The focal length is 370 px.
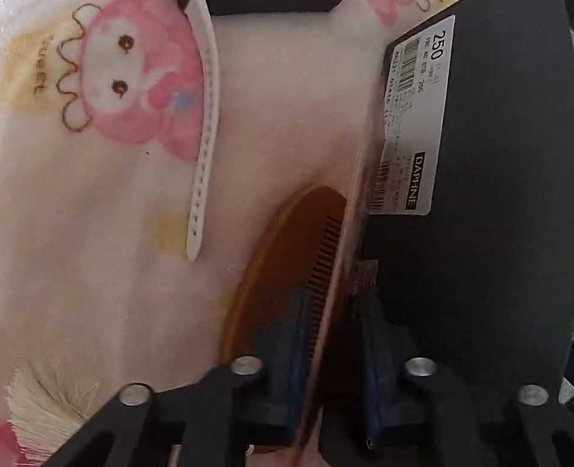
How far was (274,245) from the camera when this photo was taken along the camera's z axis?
0.478ft

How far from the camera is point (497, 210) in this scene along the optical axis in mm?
105

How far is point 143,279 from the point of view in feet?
0.421

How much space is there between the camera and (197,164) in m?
0.138

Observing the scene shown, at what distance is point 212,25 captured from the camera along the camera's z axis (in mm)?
134

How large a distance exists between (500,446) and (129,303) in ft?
0.408

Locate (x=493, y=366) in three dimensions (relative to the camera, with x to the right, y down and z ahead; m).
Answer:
(0.061, 0.042, 0.094)

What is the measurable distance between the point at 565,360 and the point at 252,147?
13.5 centimetres

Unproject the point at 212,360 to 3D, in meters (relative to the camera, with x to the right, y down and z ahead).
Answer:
(-0.030, 0.050, 0.137)

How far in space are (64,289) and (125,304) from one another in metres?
0.024

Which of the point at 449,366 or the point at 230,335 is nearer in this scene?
the point at 449,366

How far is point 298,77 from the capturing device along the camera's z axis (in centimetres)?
15.8

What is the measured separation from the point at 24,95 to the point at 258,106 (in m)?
0.100

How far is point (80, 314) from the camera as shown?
118 millimetres

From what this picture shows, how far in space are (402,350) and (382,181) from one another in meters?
0.094

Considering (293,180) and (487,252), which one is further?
(293,180)

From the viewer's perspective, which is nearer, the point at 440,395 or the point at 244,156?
the point at 440,395

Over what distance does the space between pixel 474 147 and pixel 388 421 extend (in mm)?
99

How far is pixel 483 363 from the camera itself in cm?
9.7

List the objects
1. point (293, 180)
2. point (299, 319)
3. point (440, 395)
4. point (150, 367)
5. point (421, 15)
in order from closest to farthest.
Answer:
point (440, 395)
point (299, 319)
point (150, 367)
point (293, 180)
point (421, 15)

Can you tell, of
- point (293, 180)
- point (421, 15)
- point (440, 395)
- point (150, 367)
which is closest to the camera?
point (440, 395)

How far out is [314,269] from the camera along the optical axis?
153 millimetres

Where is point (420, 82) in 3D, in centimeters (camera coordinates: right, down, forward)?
(6.2, -7.1, 15.3)
